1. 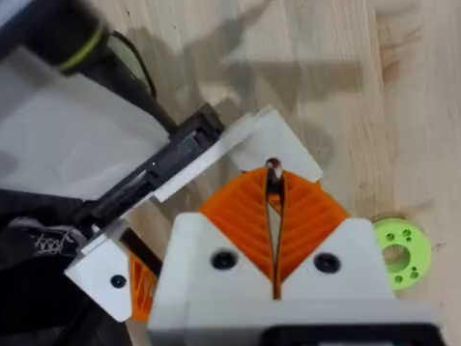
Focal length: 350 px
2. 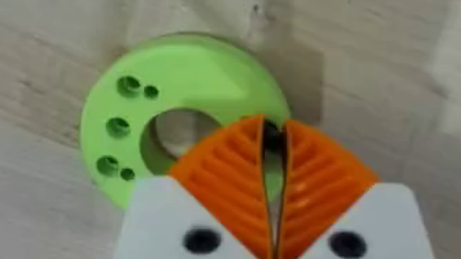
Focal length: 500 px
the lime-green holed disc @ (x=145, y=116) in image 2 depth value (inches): 8.1
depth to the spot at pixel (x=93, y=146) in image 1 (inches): 6.4
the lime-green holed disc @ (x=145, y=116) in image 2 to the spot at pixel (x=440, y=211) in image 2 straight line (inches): 5.8
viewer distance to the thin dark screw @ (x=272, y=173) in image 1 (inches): 7.2
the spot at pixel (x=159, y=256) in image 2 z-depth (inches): 5.4
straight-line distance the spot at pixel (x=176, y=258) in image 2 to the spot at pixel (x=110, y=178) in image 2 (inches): 3.9
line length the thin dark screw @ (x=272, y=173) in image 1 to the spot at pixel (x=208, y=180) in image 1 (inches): 8.9
